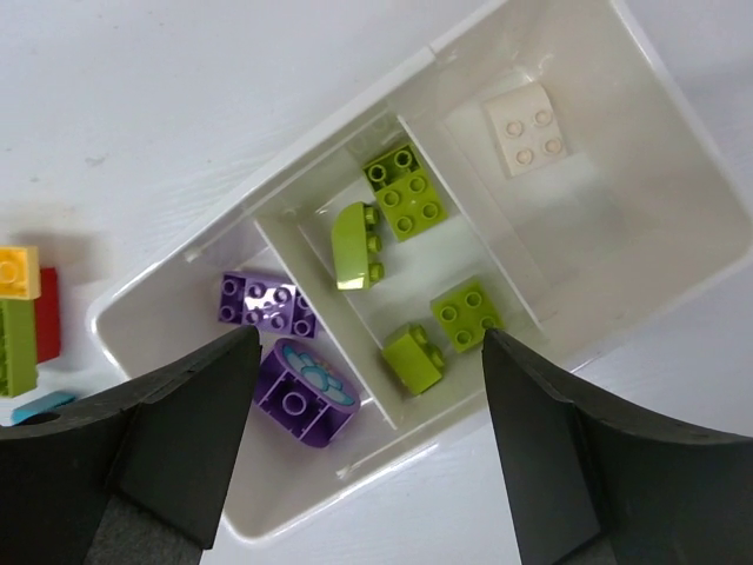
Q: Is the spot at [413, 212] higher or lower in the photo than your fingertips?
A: Higher
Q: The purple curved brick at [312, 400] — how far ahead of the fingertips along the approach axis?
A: 3.3 centimeters
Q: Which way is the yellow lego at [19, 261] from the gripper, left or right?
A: Left
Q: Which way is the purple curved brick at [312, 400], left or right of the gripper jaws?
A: Left
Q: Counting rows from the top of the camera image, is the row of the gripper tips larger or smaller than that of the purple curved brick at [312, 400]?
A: Smaller
